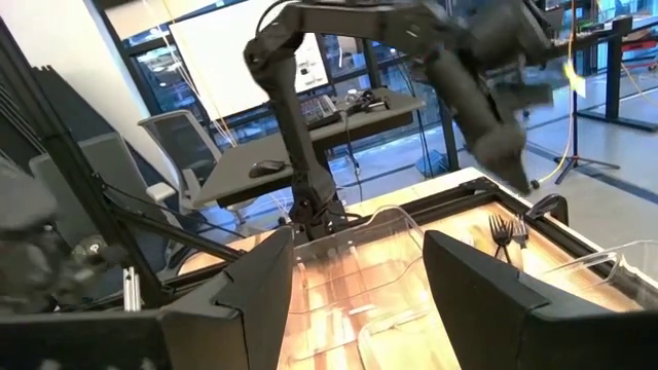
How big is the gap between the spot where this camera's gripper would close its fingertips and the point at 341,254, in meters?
0.556

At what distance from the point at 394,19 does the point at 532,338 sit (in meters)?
0.427

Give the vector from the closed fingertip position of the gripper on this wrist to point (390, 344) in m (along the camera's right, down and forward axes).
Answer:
(0.062, 0.196, 0.335)

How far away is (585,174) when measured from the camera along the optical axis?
7.187 feet

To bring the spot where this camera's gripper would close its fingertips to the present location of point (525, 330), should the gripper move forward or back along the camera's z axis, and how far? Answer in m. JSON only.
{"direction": "back", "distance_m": 0.049}

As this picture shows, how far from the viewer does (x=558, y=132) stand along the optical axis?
286.5 centimetres

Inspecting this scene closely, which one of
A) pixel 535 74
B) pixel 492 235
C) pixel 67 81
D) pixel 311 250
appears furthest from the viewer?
pixel 67 81

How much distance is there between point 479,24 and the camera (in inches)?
15.18

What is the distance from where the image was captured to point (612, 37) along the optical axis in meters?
2.236

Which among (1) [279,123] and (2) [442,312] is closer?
(2) [442,312]

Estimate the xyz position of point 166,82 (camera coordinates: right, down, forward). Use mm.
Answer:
(-1683, -1010, 3279)

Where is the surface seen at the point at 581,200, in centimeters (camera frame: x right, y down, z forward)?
(146.2, 9.8, 196.4)

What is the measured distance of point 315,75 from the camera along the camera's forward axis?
3.070 m

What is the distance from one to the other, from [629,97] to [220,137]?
149.85 inches

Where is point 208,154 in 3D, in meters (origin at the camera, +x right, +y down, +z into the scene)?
(-0.810, -0.190, 2.110)

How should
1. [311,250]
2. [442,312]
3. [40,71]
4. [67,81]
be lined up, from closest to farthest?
1. [442,312]
2. [311,250]
3. [40,71]
4. [67,81]

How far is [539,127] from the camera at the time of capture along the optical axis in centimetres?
306.8

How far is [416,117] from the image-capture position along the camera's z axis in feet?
3.654

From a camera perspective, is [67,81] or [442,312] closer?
[442,312]

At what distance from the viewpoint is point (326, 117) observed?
3.552 feet

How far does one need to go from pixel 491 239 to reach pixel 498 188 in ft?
0.500

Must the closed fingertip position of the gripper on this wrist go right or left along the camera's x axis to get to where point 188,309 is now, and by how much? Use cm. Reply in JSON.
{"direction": "left", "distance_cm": 3.6}

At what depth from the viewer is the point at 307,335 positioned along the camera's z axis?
499mm

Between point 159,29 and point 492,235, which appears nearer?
point 492,235

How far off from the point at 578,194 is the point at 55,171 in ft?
9.661

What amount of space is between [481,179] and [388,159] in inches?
102.33

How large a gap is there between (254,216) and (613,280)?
2703 mm
